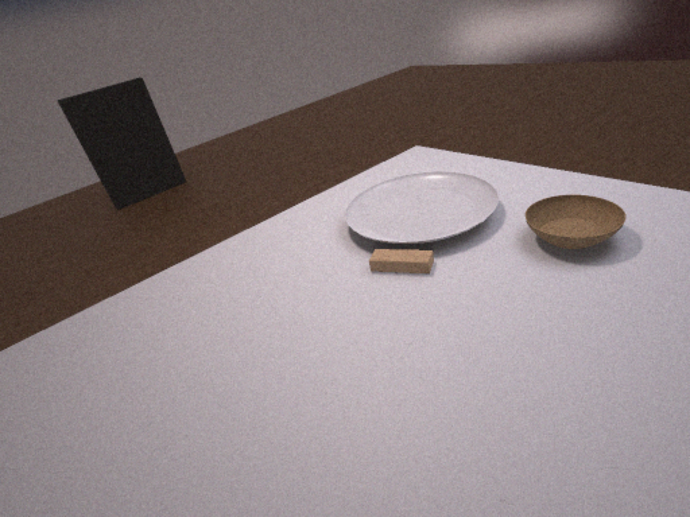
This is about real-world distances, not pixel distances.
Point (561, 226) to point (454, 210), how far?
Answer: Roughly 5.5 inches.
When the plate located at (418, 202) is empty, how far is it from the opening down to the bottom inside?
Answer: Roughly 0.7 inches.
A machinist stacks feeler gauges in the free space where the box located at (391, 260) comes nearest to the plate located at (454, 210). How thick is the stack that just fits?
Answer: Roughly 0.4 inches.
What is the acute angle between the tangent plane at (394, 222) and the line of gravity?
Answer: Roughly 90 deg.
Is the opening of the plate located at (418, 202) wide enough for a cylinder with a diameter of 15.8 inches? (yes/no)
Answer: No.
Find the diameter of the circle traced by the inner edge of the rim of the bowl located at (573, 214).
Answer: Roughly 3.9 inches.
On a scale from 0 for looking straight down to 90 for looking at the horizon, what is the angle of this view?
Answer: Roughly 58 deg.
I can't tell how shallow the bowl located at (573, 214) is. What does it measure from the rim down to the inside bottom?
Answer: Roughly 0.9 inches.
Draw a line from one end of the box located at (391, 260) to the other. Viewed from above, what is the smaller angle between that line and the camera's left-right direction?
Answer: Roughly 20 deg.
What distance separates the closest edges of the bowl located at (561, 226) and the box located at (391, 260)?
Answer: Roughly 4.4 inches.
